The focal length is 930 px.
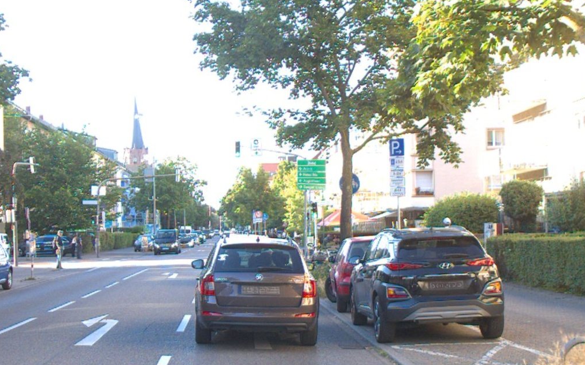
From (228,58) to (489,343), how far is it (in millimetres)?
12319

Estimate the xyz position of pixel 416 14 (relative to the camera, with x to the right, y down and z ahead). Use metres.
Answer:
(1.10, -1.42, 8.45)

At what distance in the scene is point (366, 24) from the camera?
2485 cm

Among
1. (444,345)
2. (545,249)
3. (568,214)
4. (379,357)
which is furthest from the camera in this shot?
(568,214)

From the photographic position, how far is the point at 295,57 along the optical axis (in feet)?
73.3

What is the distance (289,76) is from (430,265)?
14426 mm

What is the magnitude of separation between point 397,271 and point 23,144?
65.6m

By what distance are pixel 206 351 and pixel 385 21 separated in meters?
13.8

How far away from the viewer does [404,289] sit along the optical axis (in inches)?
518

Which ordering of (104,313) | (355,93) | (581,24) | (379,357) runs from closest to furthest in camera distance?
(581,24) → (379,357) → (104,313) → (355,93)

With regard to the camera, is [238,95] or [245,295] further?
[238,95]

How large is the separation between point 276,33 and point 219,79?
3.16 m

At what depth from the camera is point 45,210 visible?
7209 cm

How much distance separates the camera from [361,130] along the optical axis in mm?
22031

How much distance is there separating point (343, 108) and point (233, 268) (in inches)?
434

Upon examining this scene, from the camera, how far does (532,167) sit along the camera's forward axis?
41926 mm

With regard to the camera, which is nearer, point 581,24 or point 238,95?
point 581,24

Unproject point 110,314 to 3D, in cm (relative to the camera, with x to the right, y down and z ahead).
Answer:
(-341, 235, 1725)

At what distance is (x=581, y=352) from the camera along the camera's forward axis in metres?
8.23

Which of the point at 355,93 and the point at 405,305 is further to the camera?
the point at 355,93

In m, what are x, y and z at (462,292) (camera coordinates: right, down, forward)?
(2.36, 1.46, 13.06)

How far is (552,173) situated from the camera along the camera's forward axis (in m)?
41.1

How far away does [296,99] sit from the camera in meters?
26.9
